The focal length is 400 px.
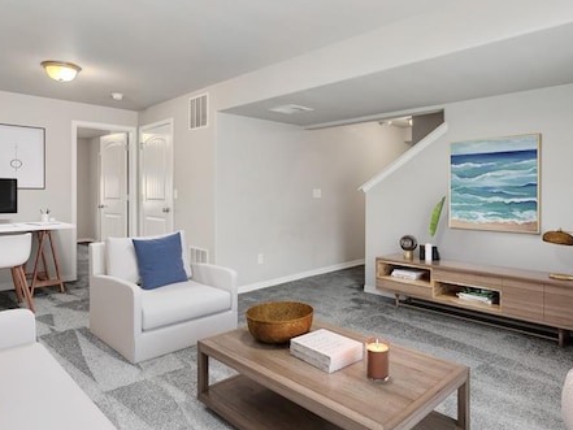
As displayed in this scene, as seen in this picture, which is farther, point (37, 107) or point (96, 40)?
point (37, 107)

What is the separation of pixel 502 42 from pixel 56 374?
296cm

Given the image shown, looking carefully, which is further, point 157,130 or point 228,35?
point 157,130

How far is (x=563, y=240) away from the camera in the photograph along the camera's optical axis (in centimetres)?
316

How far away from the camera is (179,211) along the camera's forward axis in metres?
4.92

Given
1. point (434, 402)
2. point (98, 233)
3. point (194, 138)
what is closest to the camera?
point (434, 402)

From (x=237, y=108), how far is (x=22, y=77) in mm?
2230

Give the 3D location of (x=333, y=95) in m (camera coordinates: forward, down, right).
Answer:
(3.67, -1.11, 0.42)

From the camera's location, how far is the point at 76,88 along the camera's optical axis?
436cm

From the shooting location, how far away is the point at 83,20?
8.57 ft

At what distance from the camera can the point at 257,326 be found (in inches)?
80.2

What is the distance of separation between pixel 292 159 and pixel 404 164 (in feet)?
4.93

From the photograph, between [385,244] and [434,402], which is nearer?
[434,402]

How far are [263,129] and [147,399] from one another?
3454mm

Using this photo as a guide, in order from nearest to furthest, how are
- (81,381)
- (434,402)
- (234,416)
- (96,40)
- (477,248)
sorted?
(434,402) → (234,416) → (81,381) → (96,40) → (477,248)

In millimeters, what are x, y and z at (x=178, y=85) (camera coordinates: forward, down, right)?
(4305, -1454, -1212)

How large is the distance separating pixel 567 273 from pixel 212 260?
3328 millimetres

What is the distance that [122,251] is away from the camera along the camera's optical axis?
3.05m

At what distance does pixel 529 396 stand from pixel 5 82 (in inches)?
210

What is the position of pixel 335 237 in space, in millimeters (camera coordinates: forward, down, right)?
(6021, 324, 721)

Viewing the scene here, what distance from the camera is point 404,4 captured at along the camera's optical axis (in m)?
2.58

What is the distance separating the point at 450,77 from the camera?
3.15m

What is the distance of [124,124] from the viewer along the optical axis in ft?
18.1
